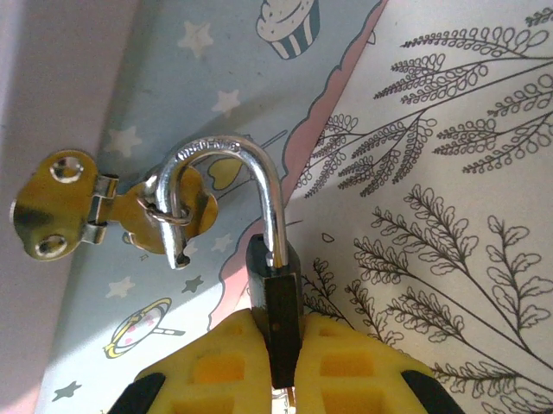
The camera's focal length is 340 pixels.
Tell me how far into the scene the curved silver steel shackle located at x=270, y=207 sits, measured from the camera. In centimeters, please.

Roughly 7.8 cm.

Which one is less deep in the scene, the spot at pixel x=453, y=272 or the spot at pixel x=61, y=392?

The spot at pixel x=453, y=272.

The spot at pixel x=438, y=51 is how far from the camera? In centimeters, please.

Roughly 7.9 cm.

